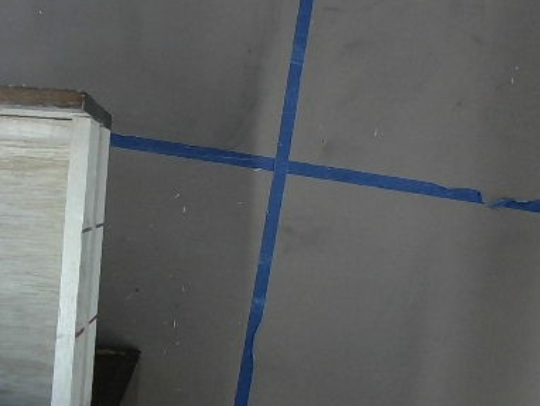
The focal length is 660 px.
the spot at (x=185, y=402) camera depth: 495mm
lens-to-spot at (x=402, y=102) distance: 491mm
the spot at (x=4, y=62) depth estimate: 467mm
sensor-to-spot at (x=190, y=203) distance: 485mm
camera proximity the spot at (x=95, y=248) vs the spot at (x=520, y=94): The spot at (x=95, y=248)
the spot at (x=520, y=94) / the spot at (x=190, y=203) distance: 258mm
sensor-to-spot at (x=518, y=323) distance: 510mm
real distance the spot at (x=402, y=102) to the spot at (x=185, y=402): 276mm
